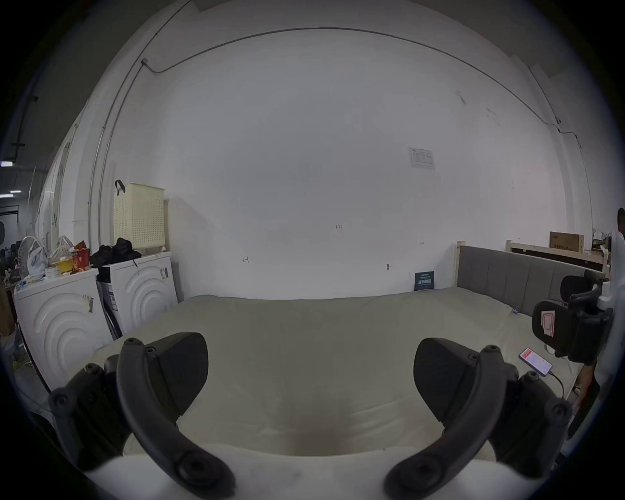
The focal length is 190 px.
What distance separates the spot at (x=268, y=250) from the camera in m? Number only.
1.196
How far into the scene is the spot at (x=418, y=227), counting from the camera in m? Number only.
1.159
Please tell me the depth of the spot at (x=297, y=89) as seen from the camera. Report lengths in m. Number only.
1.062
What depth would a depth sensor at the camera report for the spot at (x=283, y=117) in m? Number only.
1.096
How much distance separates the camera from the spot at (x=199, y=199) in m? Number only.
1.172
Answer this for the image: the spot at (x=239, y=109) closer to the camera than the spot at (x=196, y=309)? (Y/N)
N.
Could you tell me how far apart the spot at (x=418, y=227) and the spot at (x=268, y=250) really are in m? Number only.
1.051
